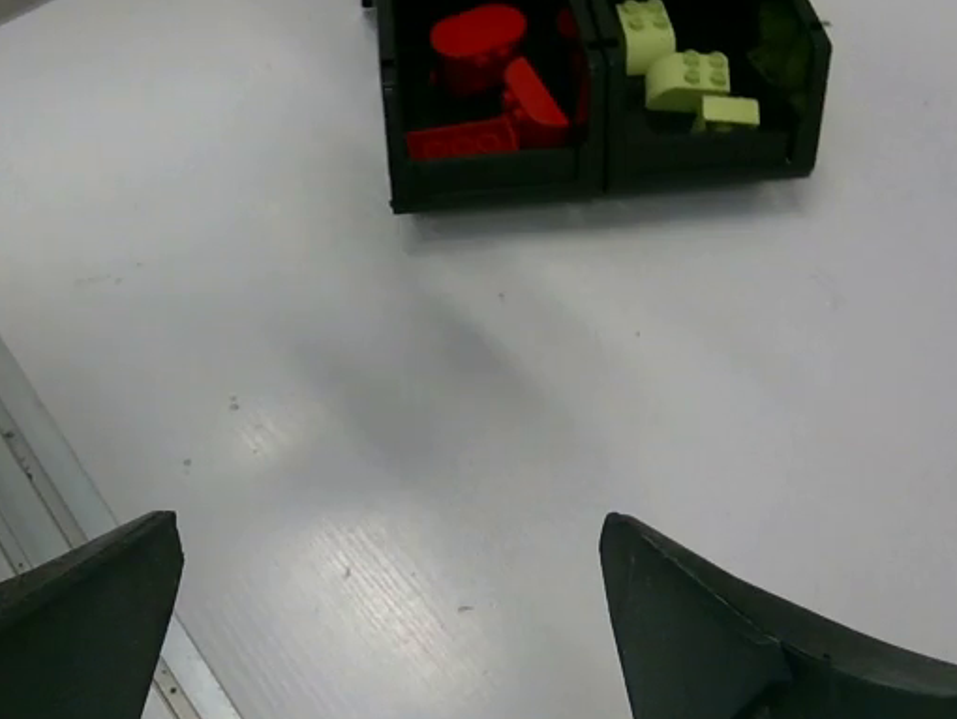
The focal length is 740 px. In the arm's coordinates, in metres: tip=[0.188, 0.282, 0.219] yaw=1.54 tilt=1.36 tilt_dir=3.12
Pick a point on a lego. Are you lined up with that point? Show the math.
Lego: pixel (682, 77)
Going straight down, the gripper lands at: (434, 694)
Gap right in the picture ≈ 0.160 m
Gap up in the picture ≈ 0.362 m
Picture right, in the arm's axes = (cos(yaw), sin(yaw)) = (cos(1.54), sin(1.54)) = (0.031, 1.000)
Picture up, in the arm's axes = (-sin(yaw), cos(yaw)) = (-1.000, 0.031)
Move = gap right × picture right + gap up × picture up = 0.160 × (0.031, 1.000) + 0.362 × (-1.000, 0.031) = (-0.357, 0.171) m
Target = tip + move = (0.188, 0.282) + (-0.357, 0.171) = (-0.169, 0.453) m
Length of the move = √((-0.357)² + 0.171²) = 0.396 m
Lined up (within 0.02 m)? 0.396 ≥ 0.02, so no
